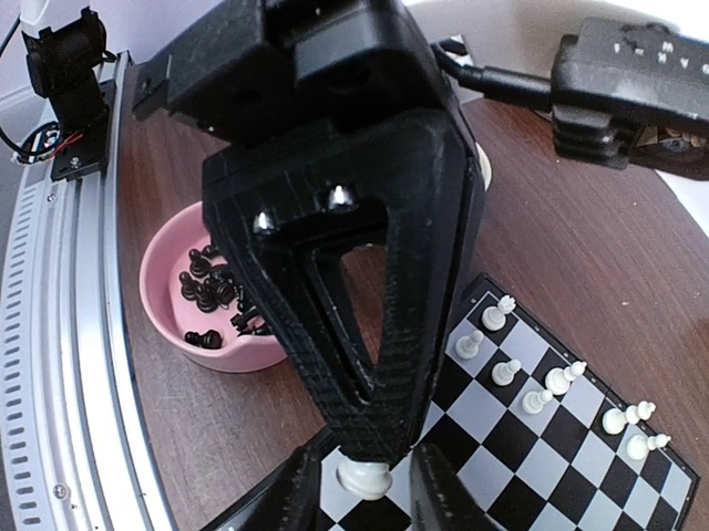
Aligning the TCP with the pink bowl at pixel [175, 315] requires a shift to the left.
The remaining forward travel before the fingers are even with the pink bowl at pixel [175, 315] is 0.141 m.
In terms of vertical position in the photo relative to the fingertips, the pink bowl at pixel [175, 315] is further up.
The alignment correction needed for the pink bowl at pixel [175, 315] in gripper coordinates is 0.130 m to the left and 0.043 m down.
